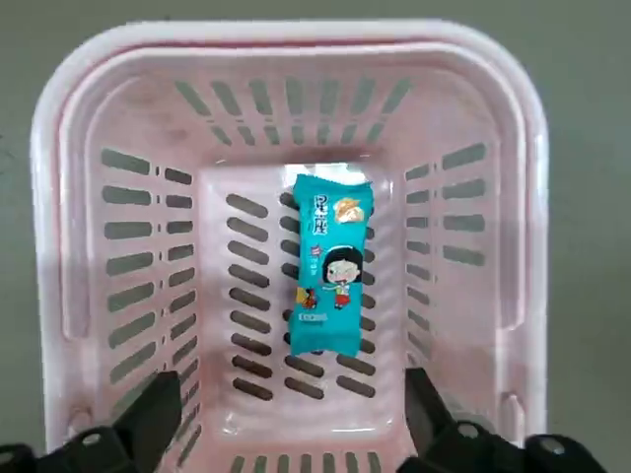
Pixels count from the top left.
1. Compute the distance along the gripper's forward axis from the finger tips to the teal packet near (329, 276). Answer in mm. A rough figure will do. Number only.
111
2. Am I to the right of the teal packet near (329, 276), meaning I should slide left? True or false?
False.
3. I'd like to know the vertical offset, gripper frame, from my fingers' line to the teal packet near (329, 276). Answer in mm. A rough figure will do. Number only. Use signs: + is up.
15
